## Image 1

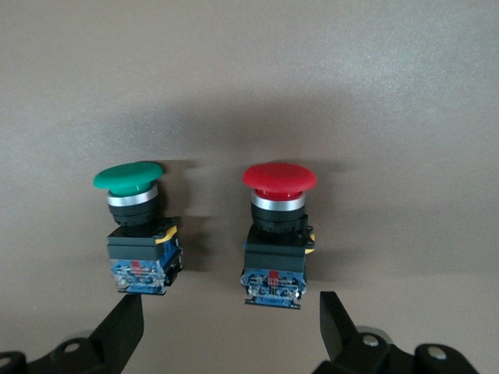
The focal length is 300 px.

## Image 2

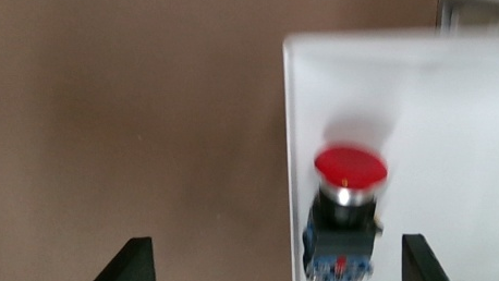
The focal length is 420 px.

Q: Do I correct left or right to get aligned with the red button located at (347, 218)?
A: right
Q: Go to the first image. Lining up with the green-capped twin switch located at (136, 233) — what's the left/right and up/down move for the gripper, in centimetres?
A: left: 5.9 centimetres; up: 3.0 centimetres
